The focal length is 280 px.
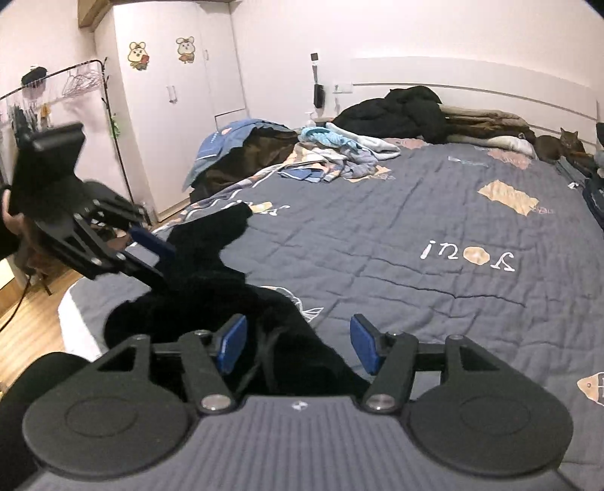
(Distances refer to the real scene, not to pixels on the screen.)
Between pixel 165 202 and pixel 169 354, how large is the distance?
7.360 feet

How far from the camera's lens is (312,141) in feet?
3.444

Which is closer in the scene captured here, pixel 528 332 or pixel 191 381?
pixel 191 381

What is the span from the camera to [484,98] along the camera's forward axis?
1226 millimetres

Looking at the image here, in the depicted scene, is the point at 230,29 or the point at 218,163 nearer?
the point at 218,163

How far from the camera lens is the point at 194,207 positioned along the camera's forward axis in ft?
2.737

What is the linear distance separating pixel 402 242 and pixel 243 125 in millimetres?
1020

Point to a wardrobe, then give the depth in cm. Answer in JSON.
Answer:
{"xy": [170, 94], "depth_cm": 176.3}

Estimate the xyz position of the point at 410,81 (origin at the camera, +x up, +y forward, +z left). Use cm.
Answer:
(110.7, 146.7, -72.4)

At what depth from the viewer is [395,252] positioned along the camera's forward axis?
516 mm

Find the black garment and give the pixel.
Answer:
(204, 287)

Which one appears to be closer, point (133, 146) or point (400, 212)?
point (400, 212)

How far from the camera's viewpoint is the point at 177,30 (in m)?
1.549

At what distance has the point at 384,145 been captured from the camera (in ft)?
3.401

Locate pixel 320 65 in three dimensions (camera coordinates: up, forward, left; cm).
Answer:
(142.8, 179.3, -16.7)

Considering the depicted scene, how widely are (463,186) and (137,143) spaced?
2.025 metres

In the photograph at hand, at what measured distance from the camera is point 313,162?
95.4 cm

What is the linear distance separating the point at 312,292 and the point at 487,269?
329 mm

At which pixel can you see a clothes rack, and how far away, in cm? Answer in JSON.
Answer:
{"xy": [102, 71], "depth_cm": 141.7}

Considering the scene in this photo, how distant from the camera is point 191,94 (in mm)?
1911
